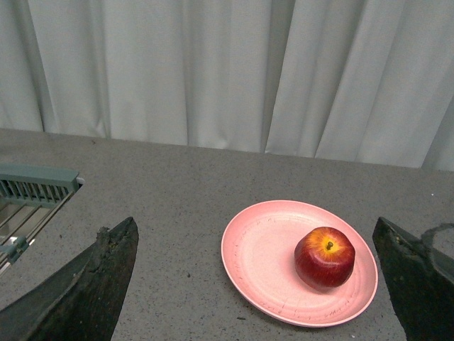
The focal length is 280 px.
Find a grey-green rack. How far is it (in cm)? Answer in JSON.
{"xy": [35, 185], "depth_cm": 61.7}
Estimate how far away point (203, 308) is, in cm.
36.8
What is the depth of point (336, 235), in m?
0.39
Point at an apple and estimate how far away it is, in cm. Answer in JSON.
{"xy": [324, 258], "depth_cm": 36.0}
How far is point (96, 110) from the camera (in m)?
0.74
